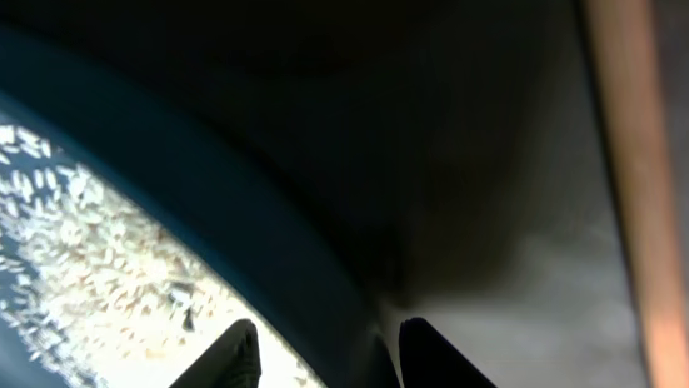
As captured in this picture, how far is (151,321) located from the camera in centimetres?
12.9

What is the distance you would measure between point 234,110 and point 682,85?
0.083m

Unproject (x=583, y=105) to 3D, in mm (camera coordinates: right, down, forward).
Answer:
(42, -16, 74)

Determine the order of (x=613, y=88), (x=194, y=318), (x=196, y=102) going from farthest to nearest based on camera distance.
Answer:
1. (x=194, y=318)
2. (x=196, y=102)
3. (x=613, y=88)

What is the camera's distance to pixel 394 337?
0.109m

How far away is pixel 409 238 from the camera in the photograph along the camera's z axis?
9.5 centimetres

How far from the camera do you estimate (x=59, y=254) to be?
0.128 meters

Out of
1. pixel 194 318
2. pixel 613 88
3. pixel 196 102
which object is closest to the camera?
pixel 613 88

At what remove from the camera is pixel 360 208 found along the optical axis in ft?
0.309

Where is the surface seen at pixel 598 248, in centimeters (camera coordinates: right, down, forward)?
(5.2, 1.1, 8.5)

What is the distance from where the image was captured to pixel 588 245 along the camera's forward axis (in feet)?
0.281

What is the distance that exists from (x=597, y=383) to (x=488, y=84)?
8.0 centimetres

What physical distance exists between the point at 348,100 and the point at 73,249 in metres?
0.103

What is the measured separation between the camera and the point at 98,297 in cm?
13.2

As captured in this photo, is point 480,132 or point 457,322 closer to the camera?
point 480,132

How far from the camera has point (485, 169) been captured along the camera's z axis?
8.3cm

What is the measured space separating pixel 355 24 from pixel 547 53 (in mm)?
34

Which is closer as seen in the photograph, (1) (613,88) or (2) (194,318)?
(1) (613,88)

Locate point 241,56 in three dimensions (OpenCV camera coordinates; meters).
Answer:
(-0.022, -0.029, 0.084)

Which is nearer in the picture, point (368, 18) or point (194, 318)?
point (368, 18)

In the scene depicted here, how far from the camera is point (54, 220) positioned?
0.122 metres

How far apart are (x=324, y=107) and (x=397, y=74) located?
1.6 centimetres

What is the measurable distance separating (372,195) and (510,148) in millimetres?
30
